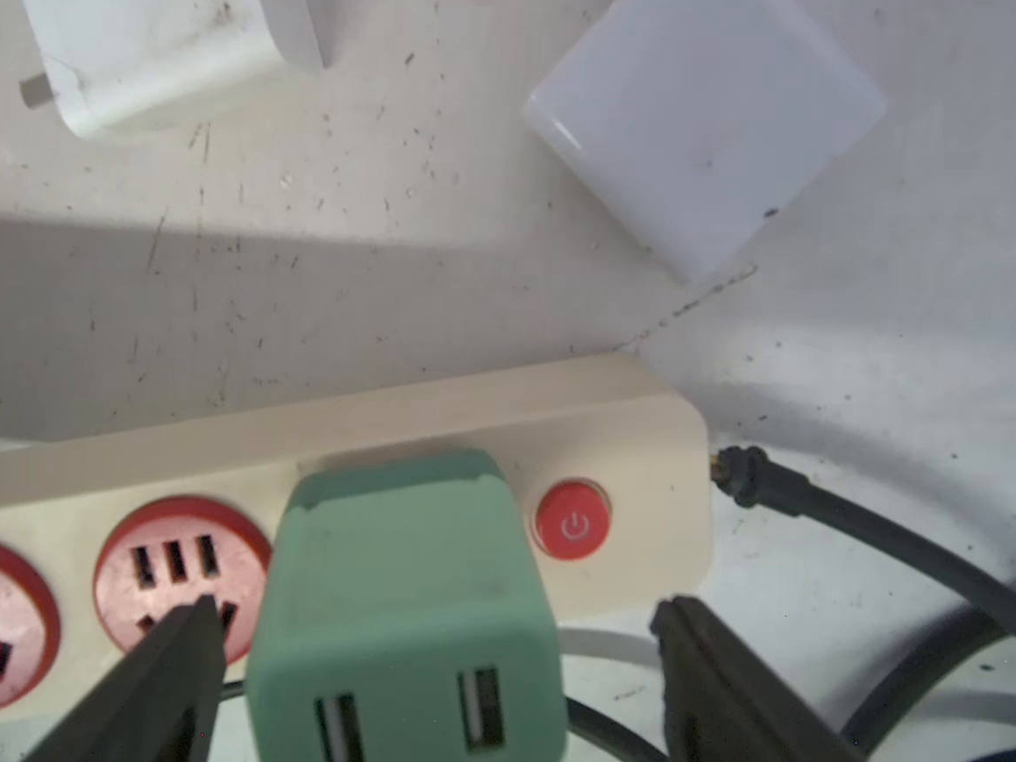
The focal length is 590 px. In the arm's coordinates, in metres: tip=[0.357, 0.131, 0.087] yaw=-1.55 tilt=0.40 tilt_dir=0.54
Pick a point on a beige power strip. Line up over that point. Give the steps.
Beige power strip: at (576, 421)
Spot straight below the gripper: (433, 634)
Error right in the image ≈ 0.023 m
Error up in the image ≈ 0.026 m
Image right, in the arm's axes = (cos(yaw), sin(yaw)) = (cos(-1.55), sin(-1.55)) = (0.021, -1.000)
Image up, in the arm's axes = (-sin(yaw), cos(yaw)) = (1.000, 0.021)
Move = error right * image right + error up * image up = 0.023 * (0.021, -1.000) + 0.026 * (1.000, 0.021) = (0.026, -0.022) m
Target = tip + move = (0.357, 0.131) + (0.026, -0.022) = (0.383, 0.109) m
Length of the move = sqrt(0.026^2 + (-0.022)^2) = 0.034 m
Lined up already (within 0.02 m)? 0.034 >= 0.02, so no
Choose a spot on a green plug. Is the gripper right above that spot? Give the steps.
Green plug: at (407, 706)
Spot straight below the gripper: (433, 634)
Error right in the image ≈ 0.000 m
Error up in the image ≈ 0.003 m
Image right, in the arm's axes = (cos(yaw), sin(yaw)) = (cos(-1.55), sin(-1.55)) = (0.021, -1.000)
Image up, in the arm's axes = (-sin(yaw), cos(yaw)) = (1.000, 0.021)
Move = error right * image right + error up * image up = 0.000 * (0.021, -1.000) + 0.003 * (1.000, 0.021) = (0.003, 0.000) m
Target = tip + move = (0.357, 0.131) + (0.003, 0.000) = (0.360, 0.131) m
Length of the move = sqrt(0.003^2 + 0.000^2) = 0.003 m
Lined up (within 0.02 m)? 0.003 < 0.02, so yes
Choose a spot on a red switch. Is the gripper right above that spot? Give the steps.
Red switch: at (571, 523)
Spot straight below the gripper: (433, 634)
Error right in the image ≈ 0.022 m
Error up in the image ≈ 0.007 m
Image right, in the arm's axes = (cos(yaw), sin(yaw)) = (cos(-1.55), sin(-1.55)) = (0.021, -1.000)
Image up, in the arm's axes = (-sin(yaw), cos(yaw)) = (1.000, 0.021)
Move = error right * image right + error up * image up = 0.022 * (0.021, -1.000) + 0.007 * (1.000, 0.021) = (0.007, -0.022) m
Target = tip + move = (0.357, 0.131) + (0.007, -0.022) = (0.364, 0.109) m
Length of the move = sqrt(0.007^2 + (-0.022)^2) = 0.023 m
Lined up (within 0.02 m)? 0.023 >= 0.02, so no
